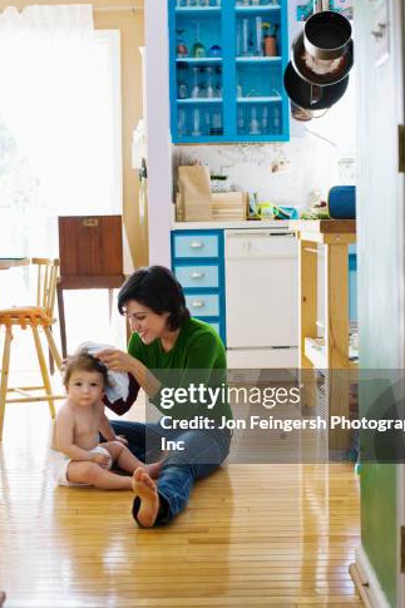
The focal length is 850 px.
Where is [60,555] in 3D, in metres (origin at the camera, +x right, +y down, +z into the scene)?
(-0.41, 0.73, 2.48)

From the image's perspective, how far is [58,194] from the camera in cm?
670

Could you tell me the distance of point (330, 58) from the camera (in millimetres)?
3135

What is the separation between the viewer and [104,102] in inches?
263

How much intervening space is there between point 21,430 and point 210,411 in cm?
129

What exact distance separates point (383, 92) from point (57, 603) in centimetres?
146

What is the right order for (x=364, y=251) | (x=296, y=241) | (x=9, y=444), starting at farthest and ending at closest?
(x=296, y=241) → (x=9, y=444) → (x=364, y=251)

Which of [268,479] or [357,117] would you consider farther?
[268,479]

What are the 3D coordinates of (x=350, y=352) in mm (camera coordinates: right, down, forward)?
(627, 207, 3618)

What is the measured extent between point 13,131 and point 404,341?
5.51 meters

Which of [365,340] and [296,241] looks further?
[296,241]

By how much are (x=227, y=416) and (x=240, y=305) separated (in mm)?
2072

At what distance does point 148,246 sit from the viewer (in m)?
5.90

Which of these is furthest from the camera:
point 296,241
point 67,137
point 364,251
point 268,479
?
point 67,137

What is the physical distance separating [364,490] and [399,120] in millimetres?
1019

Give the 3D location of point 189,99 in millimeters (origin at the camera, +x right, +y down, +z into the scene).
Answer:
(-84, -1372, 5706)

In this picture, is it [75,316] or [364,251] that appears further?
[75,316]

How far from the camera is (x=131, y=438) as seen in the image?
3.51 metres

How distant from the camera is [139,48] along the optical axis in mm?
6470

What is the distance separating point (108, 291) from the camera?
261 inches

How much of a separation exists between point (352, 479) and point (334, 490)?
178 mm

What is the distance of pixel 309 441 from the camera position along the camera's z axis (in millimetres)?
3872

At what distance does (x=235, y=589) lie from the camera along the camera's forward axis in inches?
86.6
